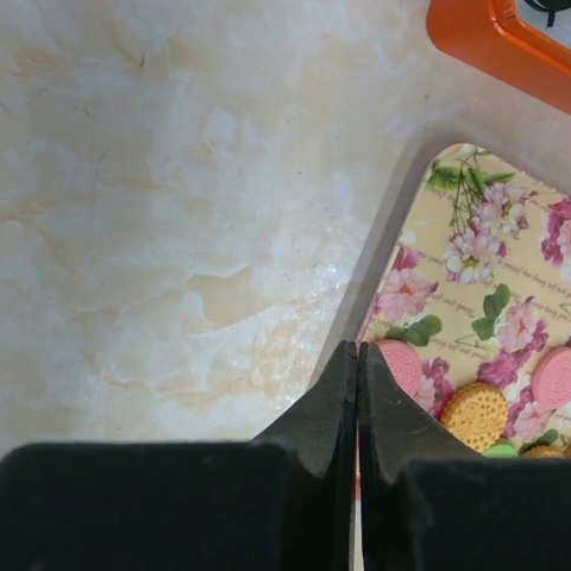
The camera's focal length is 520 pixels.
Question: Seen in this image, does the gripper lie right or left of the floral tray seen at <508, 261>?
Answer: left

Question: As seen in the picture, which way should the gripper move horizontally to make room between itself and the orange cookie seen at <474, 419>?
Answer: left

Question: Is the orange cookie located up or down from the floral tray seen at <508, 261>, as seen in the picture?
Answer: down

